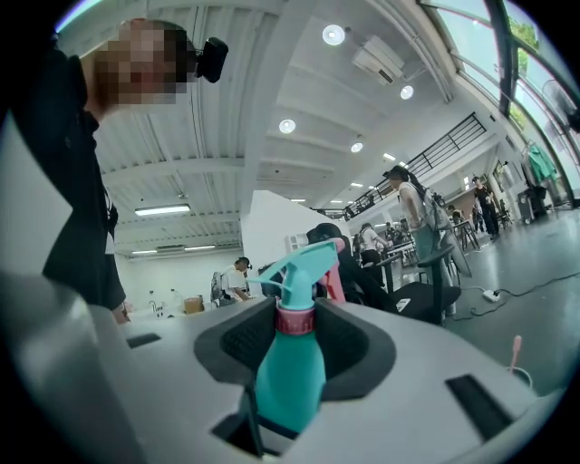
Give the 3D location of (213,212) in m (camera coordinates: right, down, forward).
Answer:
(-2.151, -0.475, 3.262)

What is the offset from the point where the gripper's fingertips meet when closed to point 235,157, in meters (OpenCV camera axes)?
(-0.918, -1.179, 1.750)

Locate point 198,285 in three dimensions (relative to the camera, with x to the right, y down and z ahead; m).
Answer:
(-3.642, 2.068, 4.286)

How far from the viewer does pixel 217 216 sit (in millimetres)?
3371

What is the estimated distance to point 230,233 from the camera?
4732 mm

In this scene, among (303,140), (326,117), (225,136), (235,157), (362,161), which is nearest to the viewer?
(225,136)

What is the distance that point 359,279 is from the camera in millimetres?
621

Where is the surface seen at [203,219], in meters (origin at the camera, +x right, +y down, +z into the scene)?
(-2.428, -0.287, 3.214)

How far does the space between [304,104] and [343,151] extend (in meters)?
2.862

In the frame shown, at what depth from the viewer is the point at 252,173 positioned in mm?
2011

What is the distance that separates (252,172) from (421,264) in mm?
2231

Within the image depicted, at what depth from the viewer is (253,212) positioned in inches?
143.10

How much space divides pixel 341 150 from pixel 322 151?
911 mm

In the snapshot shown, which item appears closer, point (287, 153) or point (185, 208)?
point (185, 208)

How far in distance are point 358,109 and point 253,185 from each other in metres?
4.873

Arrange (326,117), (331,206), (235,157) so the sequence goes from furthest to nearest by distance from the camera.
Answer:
(331,206) → (326,117) → (235,157)

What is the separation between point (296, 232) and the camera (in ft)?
14.176

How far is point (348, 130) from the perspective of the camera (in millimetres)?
4595

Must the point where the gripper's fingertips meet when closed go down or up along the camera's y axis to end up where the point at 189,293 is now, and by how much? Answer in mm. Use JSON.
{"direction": "down", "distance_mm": 2260}

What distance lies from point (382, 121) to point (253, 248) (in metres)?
6.909

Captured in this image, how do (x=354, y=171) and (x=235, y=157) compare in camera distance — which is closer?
(x=235, y=157)

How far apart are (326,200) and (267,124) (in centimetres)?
620.3

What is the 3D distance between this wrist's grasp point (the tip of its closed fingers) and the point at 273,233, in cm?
376.1

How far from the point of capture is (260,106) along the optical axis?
108.1 cm

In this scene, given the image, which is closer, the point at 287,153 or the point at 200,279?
the point at 200,279

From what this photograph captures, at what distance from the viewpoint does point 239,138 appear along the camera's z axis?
5.131ft

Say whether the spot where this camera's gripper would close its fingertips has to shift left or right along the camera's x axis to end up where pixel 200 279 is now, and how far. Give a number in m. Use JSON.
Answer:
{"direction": "left", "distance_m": 3.564}
